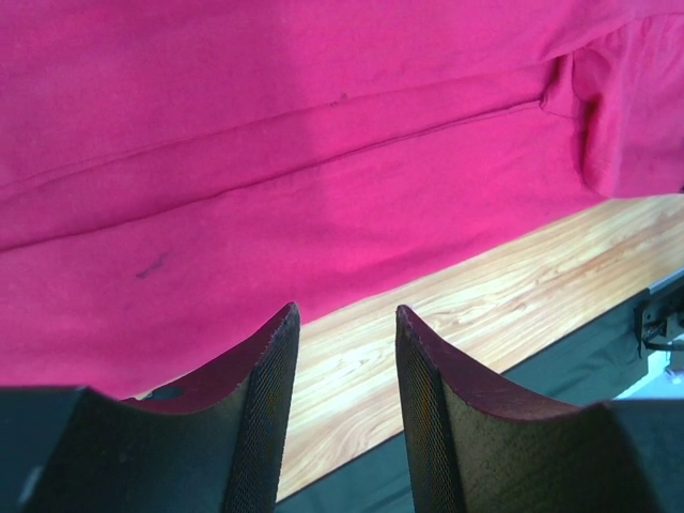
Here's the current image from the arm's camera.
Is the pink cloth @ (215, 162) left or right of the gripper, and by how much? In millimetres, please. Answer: 73 millimetres to the left
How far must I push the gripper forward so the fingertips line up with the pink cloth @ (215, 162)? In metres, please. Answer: 0.11 metres
